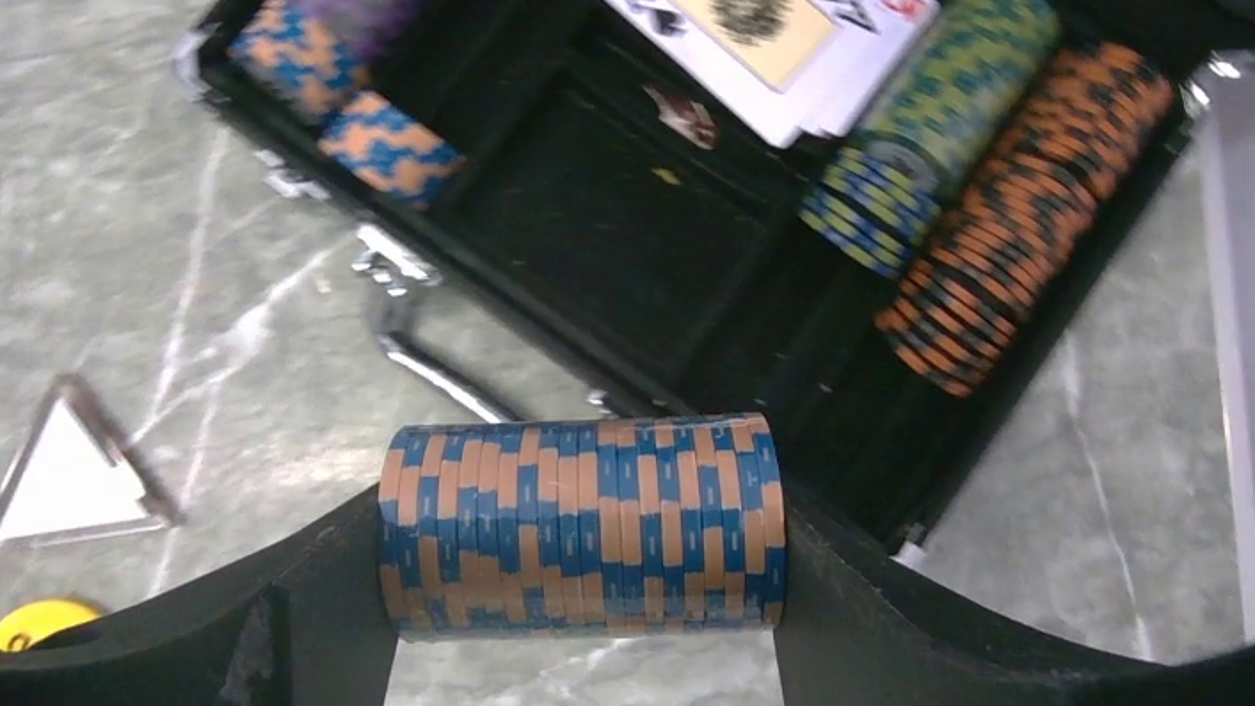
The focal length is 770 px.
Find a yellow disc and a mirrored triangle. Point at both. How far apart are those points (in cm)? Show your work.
Yellow disc: at (45, 610), depth ≈ 27.5 cm
Mirrored triangle: at (82, 495), depth ≈ 27.7 cm
Offset across the image ≈ 4.3 cm
Depth offset = 27.7 - 27.5 = 0.2 cm
Distance = √(offset across the image² + depth offset²) = √(4.3² + 0.2²) = 4.3 cm
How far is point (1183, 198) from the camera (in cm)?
29.9
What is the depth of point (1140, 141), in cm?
25.7
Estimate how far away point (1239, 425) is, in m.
0.293
